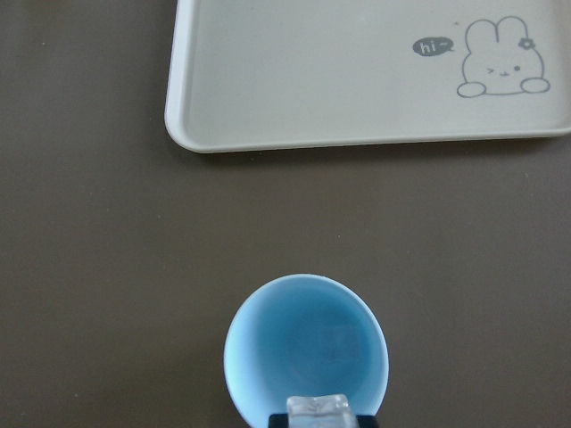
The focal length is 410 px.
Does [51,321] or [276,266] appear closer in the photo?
[276,266]

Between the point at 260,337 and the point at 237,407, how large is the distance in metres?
0.05

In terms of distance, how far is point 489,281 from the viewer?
0.26 meters

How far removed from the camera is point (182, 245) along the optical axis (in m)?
0.30

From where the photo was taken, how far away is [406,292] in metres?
0.27

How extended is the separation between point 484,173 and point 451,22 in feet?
0.39

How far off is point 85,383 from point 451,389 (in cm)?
24.6

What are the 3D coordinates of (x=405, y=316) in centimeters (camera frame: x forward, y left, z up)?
(26.4, -7.6, -6.6)

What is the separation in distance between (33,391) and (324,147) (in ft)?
0.91

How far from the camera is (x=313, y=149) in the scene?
304 millimetres

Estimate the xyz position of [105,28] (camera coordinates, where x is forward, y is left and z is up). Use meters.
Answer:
(0.371, 0.163, 0.167)

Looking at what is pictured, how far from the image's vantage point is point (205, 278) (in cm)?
29.5

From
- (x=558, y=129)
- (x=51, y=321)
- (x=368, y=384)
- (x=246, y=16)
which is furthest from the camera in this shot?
(x=246, y=16)

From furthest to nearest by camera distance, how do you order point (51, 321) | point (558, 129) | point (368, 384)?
1. point (51, 321)
2. point (558, 129)
3. point (368, 384)

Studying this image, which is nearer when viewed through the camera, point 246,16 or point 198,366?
point 198,366

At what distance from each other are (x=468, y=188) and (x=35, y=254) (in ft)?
1.08

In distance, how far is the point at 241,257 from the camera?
294 mm

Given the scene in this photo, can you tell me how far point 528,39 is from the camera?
0.960 feet

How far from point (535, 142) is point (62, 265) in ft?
1.16

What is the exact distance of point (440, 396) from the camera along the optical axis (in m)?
0.25

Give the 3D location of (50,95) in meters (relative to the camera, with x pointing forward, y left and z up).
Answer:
(0.364, 0.209, 0.103)

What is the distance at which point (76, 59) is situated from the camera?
36.9 cm

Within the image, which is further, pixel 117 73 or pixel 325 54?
pixel 117 73
